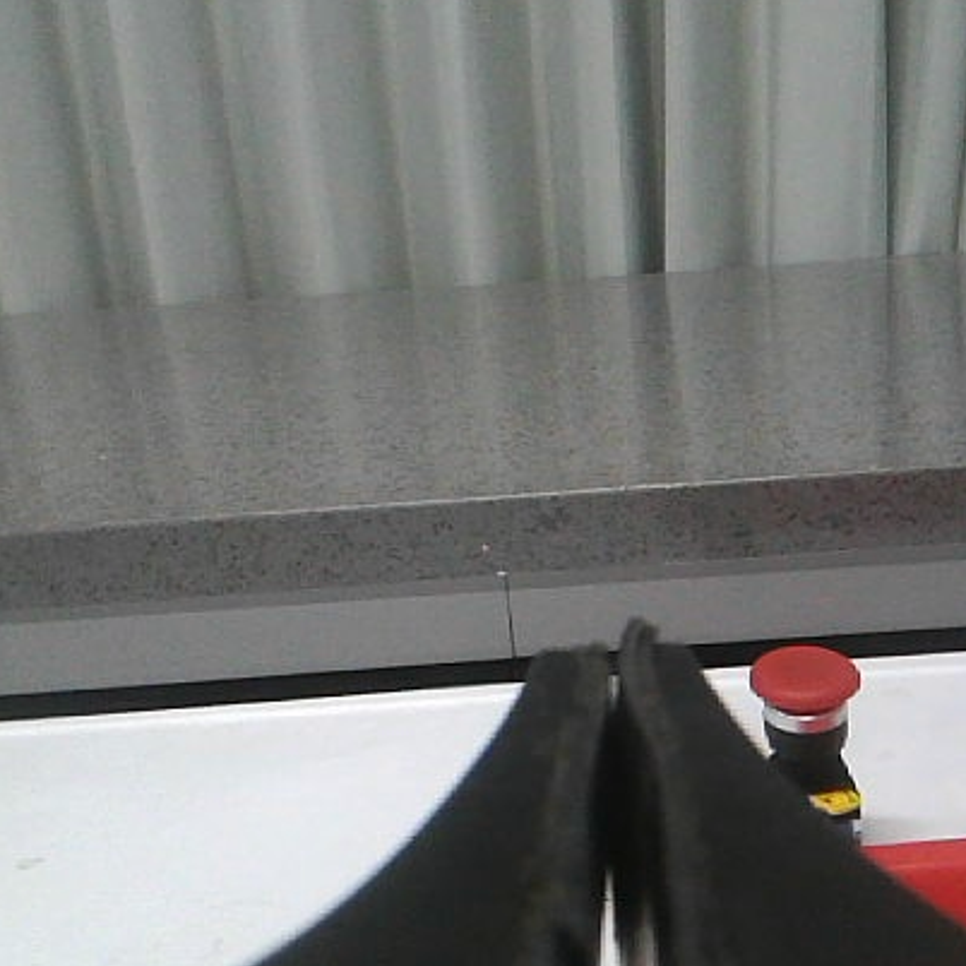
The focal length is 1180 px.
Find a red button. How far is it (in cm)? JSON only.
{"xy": [803, 678], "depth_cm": 41.2}
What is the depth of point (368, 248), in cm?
117.0
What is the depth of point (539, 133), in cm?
116.5
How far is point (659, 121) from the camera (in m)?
1.160
